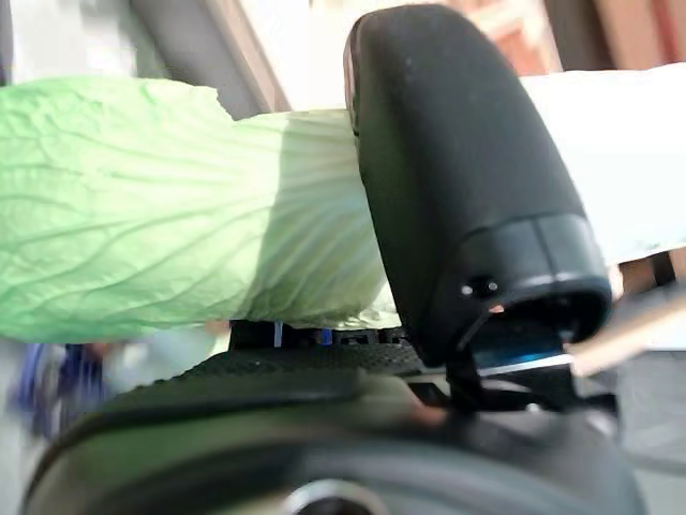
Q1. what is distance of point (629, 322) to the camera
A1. ~47.9 cm

